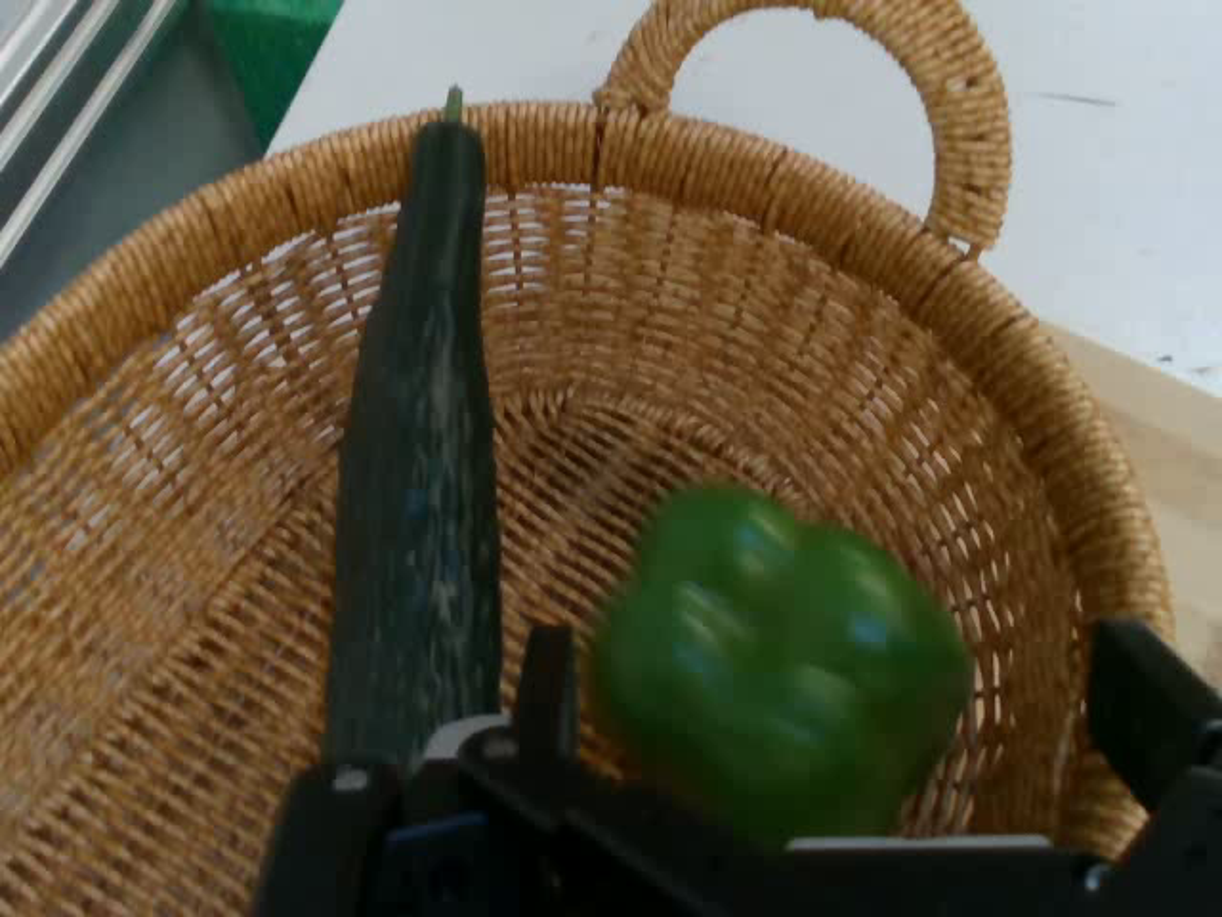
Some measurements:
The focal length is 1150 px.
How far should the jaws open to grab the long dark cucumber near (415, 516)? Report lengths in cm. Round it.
about 3 cm

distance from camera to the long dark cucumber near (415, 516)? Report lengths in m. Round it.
about 0.23 m

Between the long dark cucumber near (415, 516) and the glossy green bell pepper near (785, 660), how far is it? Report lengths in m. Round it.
about 0.08 m

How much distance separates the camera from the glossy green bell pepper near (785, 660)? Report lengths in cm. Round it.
about 23 cm

